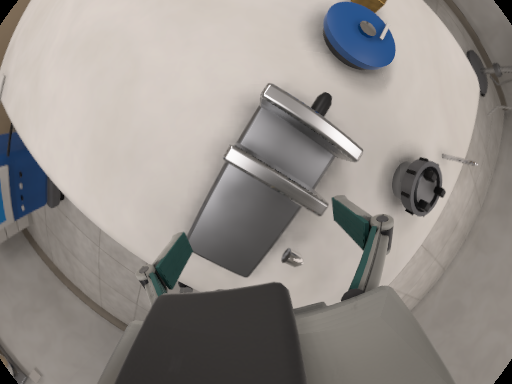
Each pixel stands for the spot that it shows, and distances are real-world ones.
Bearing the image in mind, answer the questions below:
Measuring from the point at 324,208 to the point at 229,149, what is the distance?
12.2cm

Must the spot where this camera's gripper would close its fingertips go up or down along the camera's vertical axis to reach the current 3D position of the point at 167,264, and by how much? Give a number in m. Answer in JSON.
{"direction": "down", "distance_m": 0.024}

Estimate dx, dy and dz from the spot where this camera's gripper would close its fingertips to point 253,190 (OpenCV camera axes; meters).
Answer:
(-0.006, -0.035, 0.084)

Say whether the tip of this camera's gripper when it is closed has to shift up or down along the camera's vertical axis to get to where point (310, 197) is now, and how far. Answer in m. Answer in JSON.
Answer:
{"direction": "up", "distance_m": 0.027}

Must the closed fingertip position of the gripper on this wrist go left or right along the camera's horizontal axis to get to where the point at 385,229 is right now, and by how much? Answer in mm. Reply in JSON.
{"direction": "right", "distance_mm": 79}

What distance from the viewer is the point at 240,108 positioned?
0.24 metres

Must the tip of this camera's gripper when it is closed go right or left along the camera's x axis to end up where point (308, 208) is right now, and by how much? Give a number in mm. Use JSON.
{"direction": "right", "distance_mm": 56}

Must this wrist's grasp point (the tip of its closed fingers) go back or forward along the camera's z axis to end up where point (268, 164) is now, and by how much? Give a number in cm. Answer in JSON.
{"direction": "forward", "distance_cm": 2.0}

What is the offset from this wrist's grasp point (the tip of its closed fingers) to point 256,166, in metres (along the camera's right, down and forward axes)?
(-0.002, -0.059, 0.014)

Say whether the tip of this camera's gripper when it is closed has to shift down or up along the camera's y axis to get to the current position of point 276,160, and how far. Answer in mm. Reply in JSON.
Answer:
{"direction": "up", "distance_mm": 75}

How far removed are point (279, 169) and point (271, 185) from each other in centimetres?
3.1

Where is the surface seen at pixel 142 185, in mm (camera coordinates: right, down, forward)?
(-194, -11, 274)

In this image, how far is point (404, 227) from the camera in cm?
30.0

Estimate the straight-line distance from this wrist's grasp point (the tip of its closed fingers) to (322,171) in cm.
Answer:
13.4

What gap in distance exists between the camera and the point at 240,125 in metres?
0.25

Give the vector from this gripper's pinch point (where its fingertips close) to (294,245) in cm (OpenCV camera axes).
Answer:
(6.4, 5.9, 13.5)

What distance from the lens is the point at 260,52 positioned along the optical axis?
21.6cm

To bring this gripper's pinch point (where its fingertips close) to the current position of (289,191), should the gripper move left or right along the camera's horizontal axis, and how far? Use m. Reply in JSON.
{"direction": "right", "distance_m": 0.033}

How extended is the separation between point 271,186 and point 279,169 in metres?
0.03

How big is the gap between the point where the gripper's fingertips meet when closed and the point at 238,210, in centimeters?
9.7
